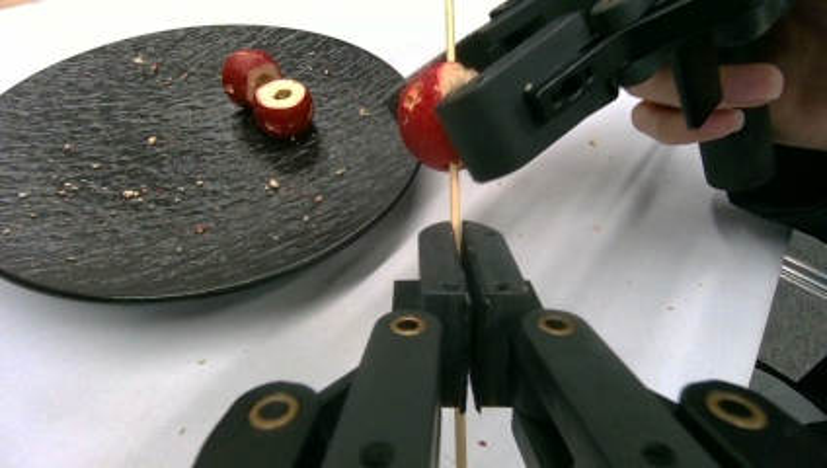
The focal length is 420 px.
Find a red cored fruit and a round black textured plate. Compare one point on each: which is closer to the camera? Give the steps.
Red cored fruit: pixel (443, 75), depth: about 9.2 cm
Round black textured plate: pixel (147, 217), depth: about 17.8 cm
Depths: 9.2 < 17.8
Closer to the camera: red cored fruit
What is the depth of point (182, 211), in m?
0.183
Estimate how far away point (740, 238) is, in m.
0.210
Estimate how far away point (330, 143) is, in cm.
22.0
